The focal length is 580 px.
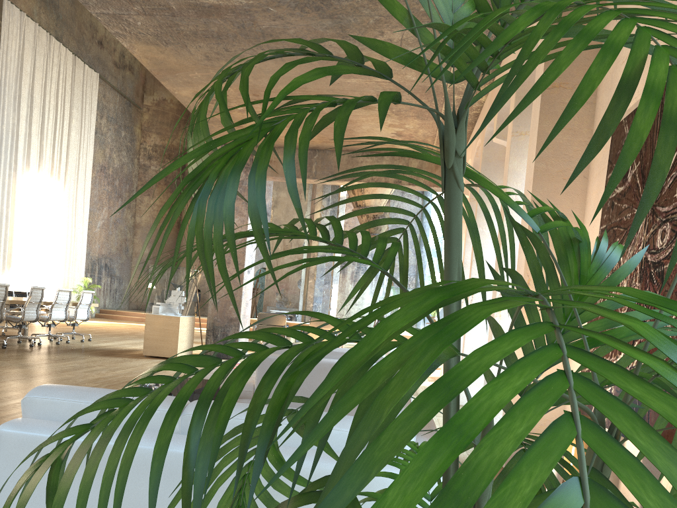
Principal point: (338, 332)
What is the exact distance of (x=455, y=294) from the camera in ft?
1.26

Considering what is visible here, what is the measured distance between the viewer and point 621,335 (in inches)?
29.7

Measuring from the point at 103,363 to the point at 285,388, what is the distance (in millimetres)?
8587

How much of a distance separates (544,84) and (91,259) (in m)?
23.2

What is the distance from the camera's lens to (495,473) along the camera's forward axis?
0.28 metres

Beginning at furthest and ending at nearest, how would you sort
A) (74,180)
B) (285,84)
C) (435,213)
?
(435,213) > (74,180) > (285,84)

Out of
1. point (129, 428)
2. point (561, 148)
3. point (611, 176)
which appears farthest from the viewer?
point (561, 148)

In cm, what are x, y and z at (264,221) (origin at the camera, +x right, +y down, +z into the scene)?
(-8, -11, 60)

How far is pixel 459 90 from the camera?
7085 mm

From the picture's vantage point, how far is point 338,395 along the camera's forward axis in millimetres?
480

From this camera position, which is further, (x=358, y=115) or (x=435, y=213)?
(x=435, y=213)

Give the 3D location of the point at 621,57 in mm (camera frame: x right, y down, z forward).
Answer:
(1788, -1737, 3667)

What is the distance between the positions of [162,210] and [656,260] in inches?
106

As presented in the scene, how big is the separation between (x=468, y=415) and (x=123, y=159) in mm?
25565

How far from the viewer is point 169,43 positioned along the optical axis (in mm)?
6475

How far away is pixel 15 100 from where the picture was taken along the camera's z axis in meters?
16.4

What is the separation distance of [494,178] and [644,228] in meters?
4.51

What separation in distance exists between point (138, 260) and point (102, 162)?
23508mm

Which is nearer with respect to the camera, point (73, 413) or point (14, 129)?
point (73, 413)

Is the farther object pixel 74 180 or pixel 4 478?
pixel 74 180

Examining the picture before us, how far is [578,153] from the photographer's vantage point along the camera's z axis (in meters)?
4.13

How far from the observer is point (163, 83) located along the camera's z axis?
25.2 ft

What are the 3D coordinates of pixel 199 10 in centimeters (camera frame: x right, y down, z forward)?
(-136, -315, 569)
